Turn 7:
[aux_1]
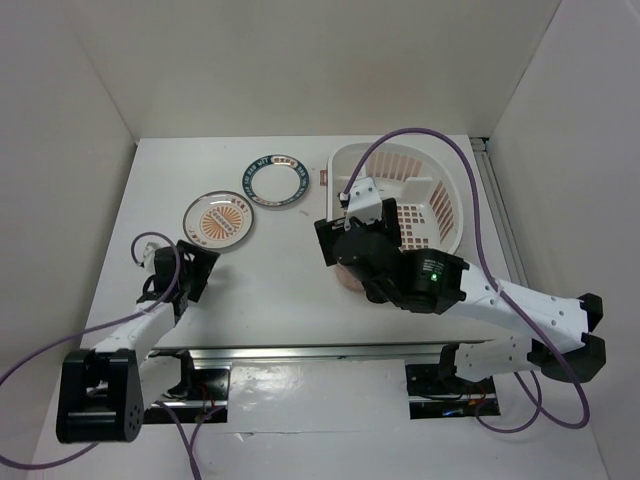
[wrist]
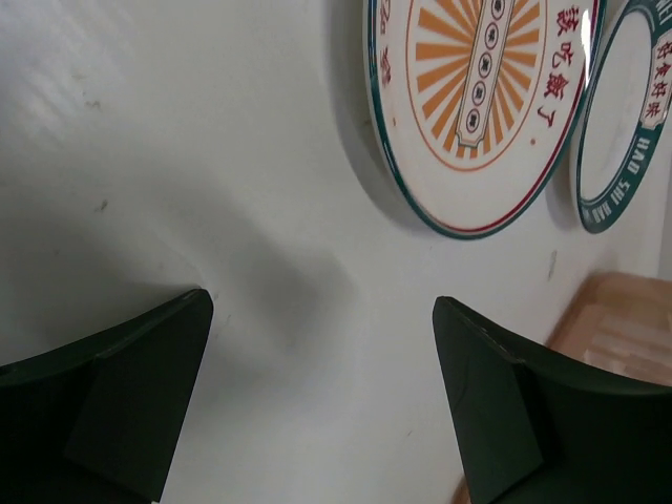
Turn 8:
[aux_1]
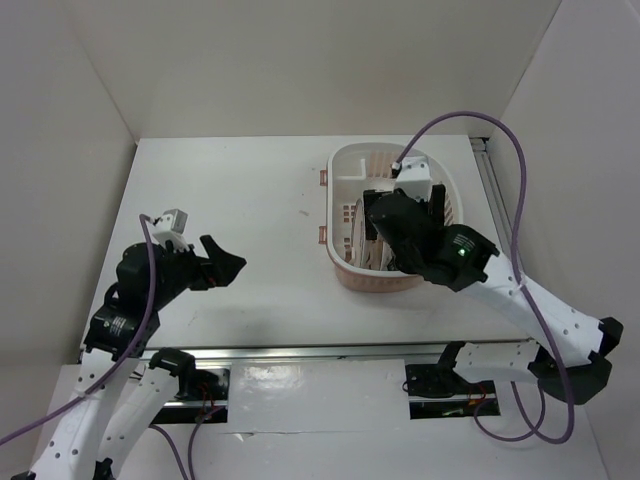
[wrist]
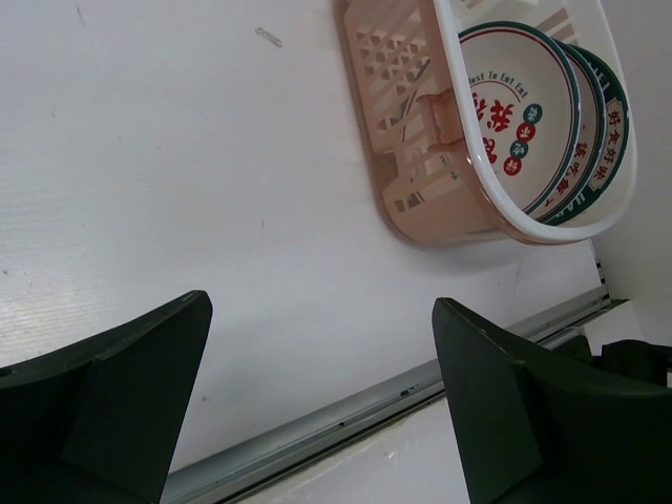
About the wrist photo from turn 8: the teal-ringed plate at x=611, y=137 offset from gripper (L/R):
Right 11.0 inches.
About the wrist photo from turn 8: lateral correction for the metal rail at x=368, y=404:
Right.
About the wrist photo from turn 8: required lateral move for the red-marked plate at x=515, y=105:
Right.
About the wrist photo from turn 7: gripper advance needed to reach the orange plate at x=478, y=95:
4.8 inches.
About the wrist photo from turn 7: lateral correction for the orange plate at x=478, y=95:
Right.
